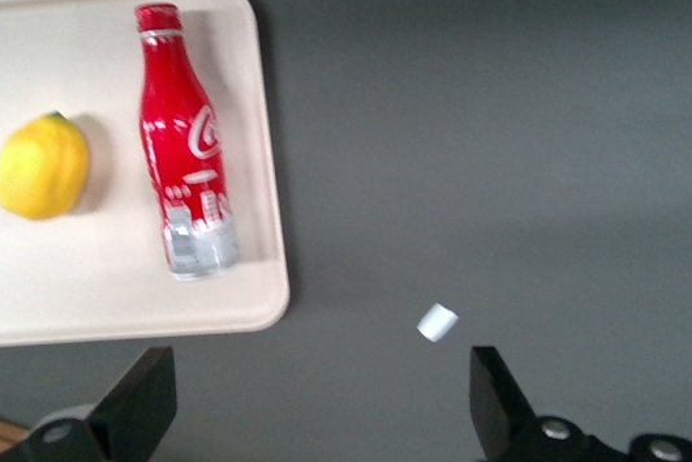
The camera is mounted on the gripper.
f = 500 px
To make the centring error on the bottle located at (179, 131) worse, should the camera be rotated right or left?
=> right
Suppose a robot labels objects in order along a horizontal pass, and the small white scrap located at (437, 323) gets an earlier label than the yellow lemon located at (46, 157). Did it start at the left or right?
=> right
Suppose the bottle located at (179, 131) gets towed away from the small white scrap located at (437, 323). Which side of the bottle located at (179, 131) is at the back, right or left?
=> right
